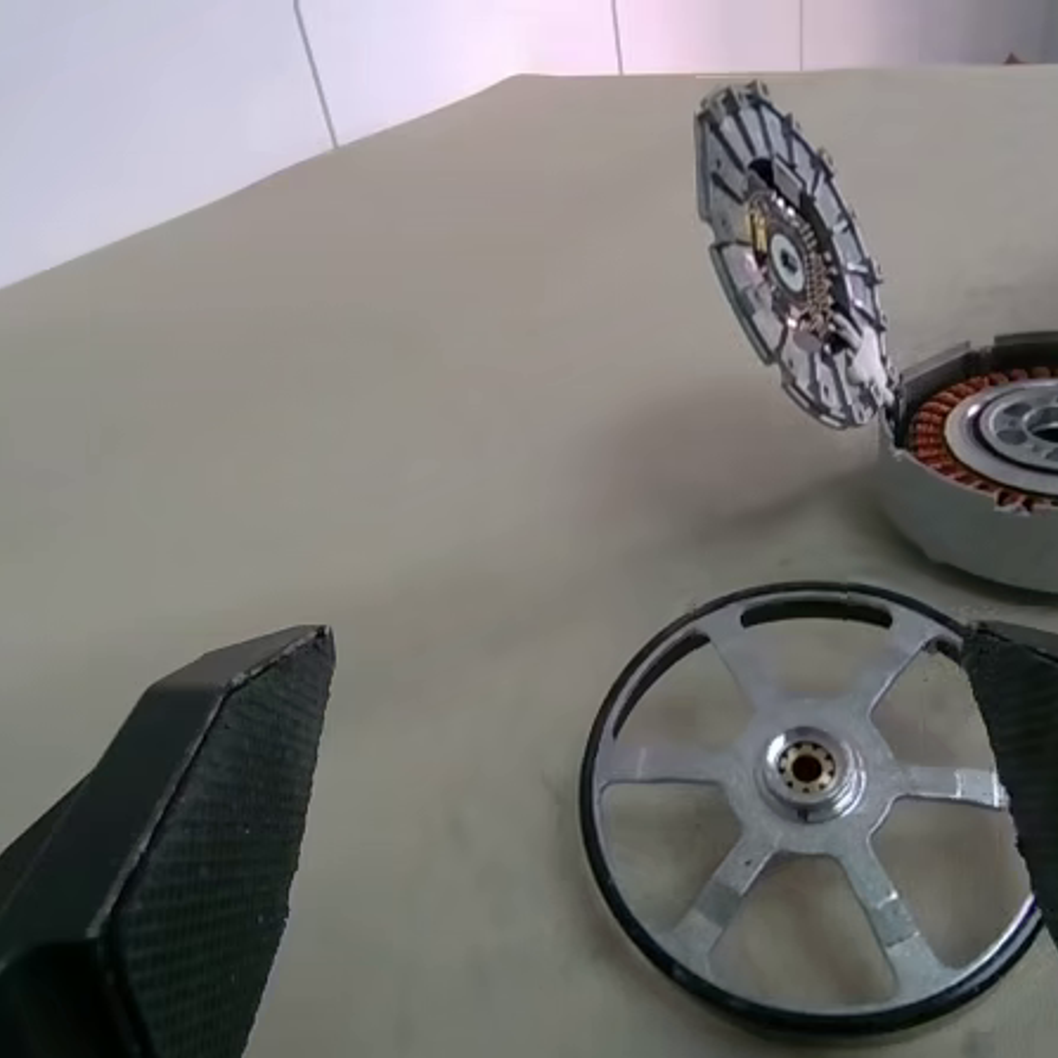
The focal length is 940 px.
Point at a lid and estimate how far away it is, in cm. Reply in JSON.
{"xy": [794, 266], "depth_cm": 23.5}
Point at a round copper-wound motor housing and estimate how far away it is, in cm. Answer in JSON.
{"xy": [1026, 514], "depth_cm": 21.2}
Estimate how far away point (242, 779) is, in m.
0.076
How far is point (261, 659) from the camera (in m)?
0.083
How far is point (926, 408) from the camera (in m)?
0.259
